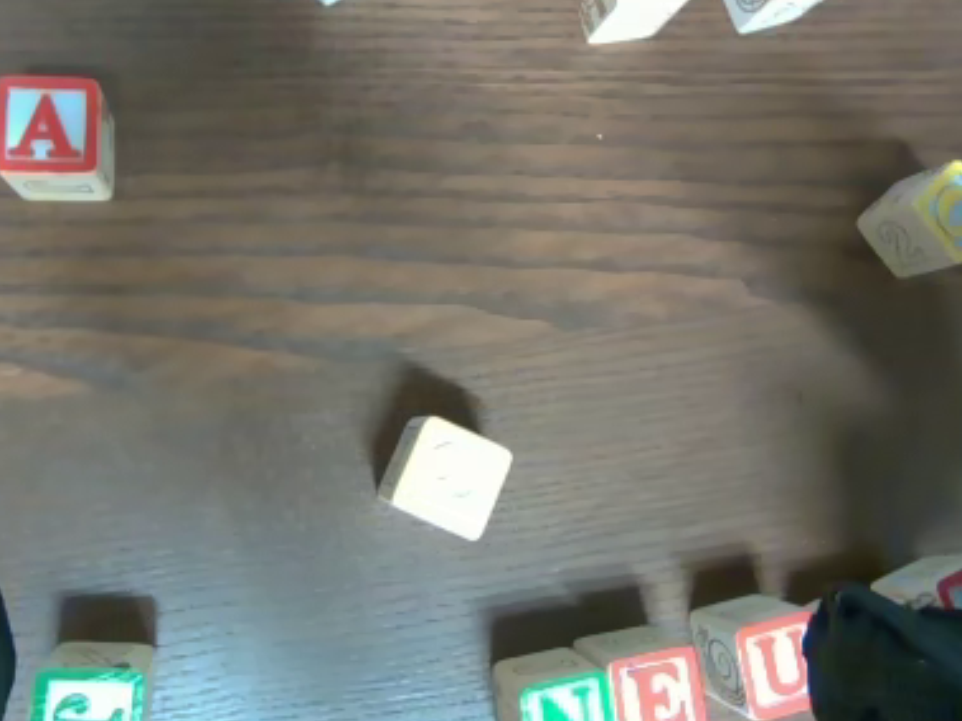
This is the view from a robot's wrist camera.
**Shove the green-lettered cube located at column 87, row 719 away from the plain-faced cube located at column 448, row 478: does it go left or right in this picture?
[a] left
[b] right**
[a] left

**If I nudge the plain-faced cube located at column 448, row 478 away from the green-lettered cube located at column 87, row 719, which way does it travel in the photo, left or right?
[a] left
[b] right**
[b] right

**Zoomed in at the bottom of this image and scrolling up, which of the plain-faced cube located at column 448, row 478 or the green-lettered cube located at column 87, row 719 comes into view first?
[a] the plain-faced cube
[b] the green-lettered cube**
[b] the green-lettered cube

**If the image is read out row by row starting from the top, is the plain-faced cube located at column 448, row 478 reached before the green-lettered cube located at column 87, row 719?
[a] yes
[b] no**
[a] yes

